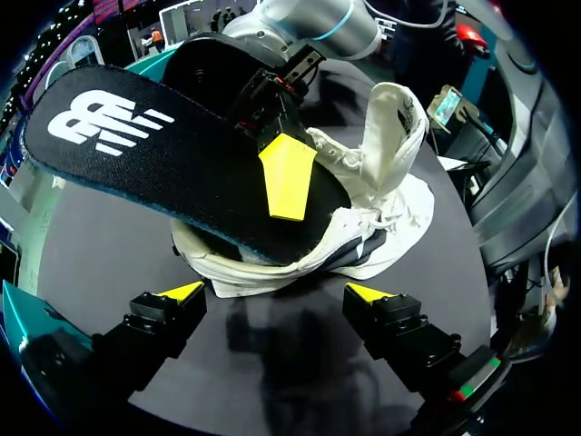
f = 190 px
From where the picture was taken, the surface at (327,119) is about 0.335 m away.
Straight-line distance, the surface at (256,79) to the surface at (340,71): 0.618 m.
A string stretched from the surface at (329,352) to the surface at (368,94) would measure 0.576 m.
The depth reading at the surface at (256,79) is 0.110 m.
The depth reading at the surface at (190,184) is 0.069 m.
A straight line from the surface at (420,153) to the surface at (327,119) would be 0.208 m long.
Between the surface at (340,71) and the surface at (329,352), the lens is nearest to the surface at (329,352).
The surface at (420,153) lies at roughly 0.306 m from the camera.
